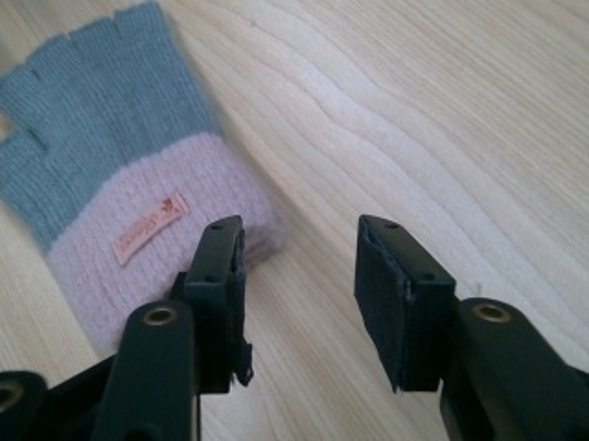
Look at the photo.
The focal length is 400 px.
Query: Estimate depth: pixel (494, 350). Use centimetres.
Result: 6.3 centimetres
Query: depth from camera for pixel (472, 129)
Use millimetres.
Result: 182 millimetres
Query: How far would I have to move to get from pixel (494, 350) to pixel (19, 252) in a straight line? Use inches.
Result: 7.7 inches
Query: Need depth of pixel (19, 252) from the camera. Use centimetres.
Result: 17.6 centimetres
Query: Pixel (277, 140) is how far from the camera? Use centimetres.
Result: 18.5 centimetres
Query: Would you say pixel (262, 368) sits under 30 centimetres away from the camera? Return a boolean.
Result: true
